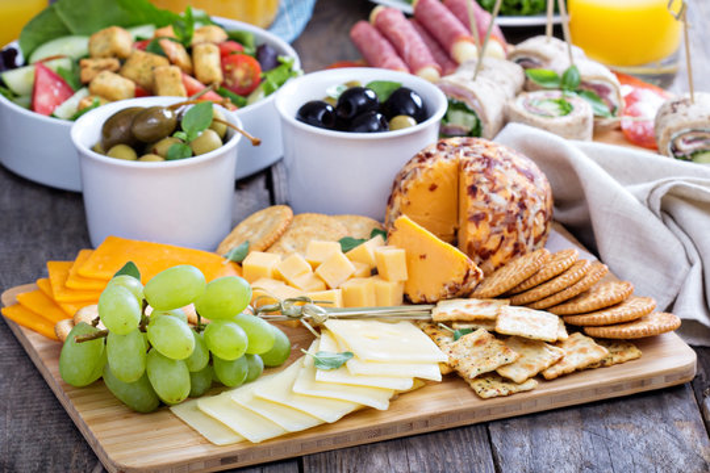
Prompt: How far into the scene is the bunch of green grapes, counting from the camera, in meters? Leave out the unit.
Response: 0.654

Prompt: How far off is the white cheese slice @ (387, 340) from whoever took this picture, in meters? Leave out the unit.
Response: 0.712

Prompt: Give me the range from the camera to the surface at (47, 72). Measure in meters. Leave out the unit.
Response: 0.927

Prompt: what is distance of the orange cheese slice @ (433, 264) to the camera
Measure in meters. Leave out the unit.
Response: 0.765

Prompt: If I'm looking through this camera, how far away is the white bowl of green olives @ (158, 170), in meters? Leave out the unit.
Response: 0.803

Prompt: The surface at (406, 124) is less than 0.51 meters from camera, true? Yes or no?
Response: No.

